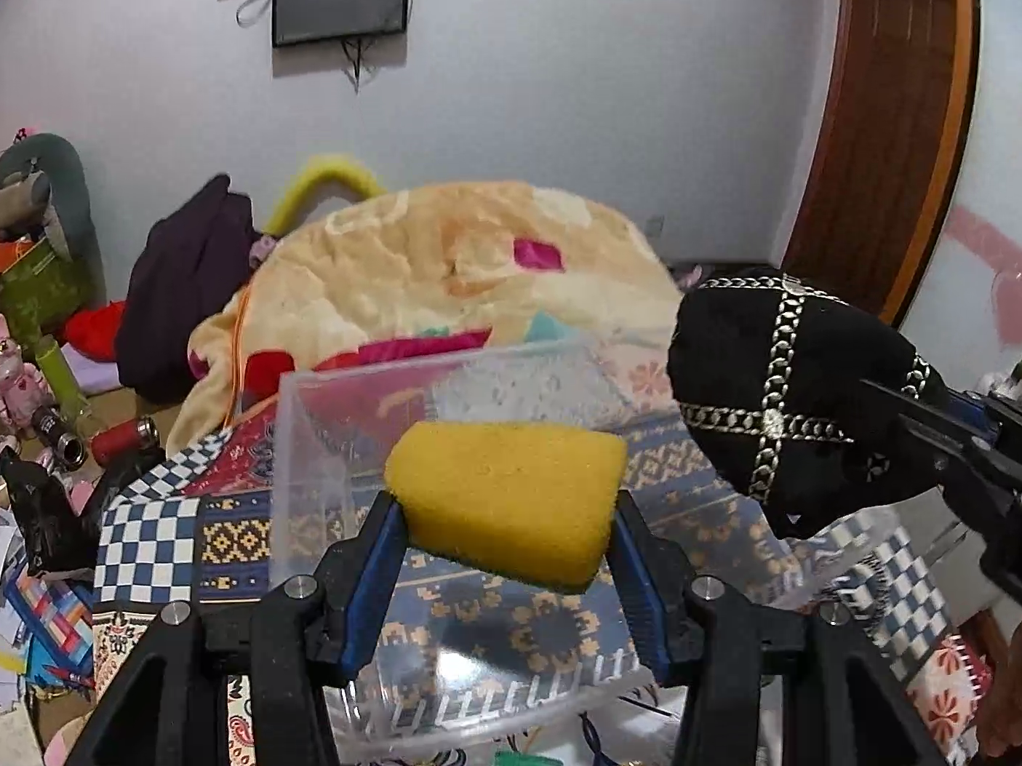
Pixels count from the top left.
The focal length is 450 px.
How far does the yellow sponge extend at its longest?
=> 5.9 cm
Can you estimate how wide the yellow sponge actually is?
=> 4.0 cm
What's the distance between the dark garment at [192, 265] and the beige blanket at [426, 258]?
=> 40.4 cm
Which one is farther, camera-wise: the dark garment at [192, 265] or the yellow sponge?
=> the dark garment
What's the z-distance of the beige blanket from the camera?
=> 67.1 cm
